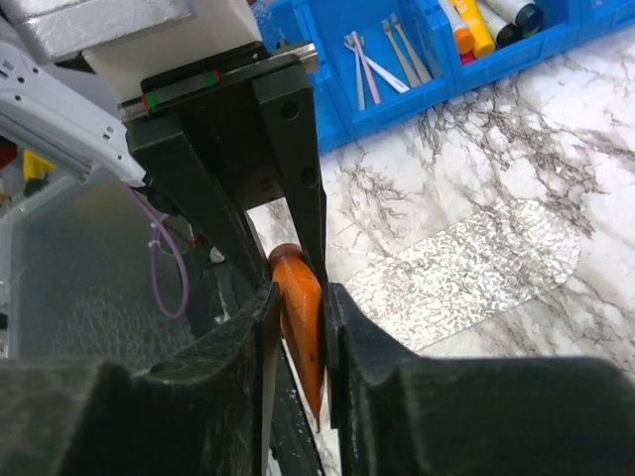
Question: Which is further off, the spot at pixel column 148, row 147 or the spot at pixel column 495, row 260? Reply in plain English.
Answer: The spot at pixel column 495, row 260 is the more distant one.

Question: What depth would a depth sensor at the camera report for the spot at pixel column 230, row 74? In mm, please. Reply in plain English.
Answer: The depth is 146 mm.

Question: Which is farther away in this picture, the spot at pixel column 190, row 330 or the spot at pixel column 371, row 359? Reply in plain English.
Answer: The spot at pixel column 190, row 330 is deeper.

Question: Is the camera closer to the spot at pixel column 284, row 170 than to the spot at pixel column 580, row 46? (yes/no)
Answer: Yes

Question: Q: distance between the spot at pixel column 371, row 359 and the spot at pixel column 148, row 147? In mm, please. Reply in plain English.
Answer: My estimate is 111 mm.

